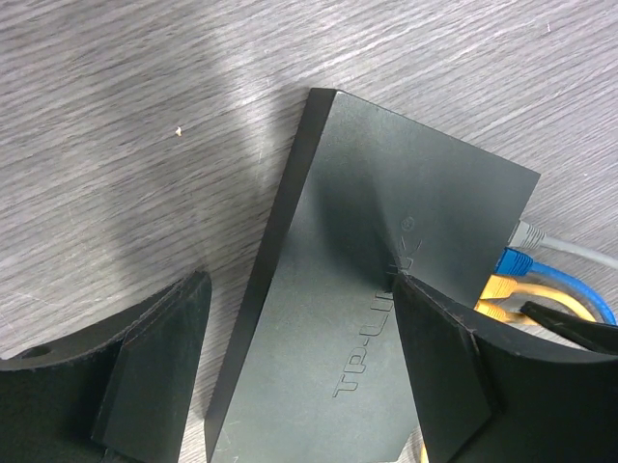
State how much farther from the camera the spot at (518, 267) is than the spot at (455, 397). 9.4 centimetres
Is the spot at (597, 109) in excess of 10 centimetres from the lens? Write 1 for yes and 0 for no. 1
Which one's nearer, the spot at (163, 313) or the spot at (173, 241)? the spot at (163, 313)
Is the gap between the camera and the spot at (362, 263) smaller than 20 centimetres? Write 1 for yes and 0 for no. 1
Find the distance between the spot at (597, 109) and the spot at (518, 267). 8.8 centimetres
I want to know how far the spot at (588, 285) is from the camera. 23.4 centimetres
